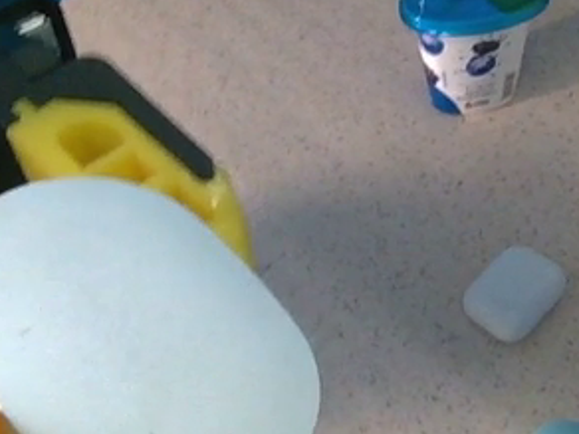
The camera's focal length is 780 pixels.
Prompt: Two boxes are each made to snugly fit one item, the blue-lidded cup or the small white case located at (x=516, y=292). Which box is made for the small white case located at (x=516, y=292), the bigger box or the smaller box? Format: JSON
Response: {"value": "the smaller box"}

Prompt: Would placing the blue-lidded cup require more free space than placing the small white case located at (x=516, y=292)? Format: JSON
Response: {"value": "yes"}

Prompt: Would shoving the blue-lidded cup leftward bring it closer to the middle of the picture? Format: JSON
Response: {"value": "yes"}

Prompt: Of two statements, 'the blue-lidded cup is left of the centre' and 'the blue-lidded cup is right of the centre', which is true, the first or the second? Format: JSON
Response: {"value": "the second"}

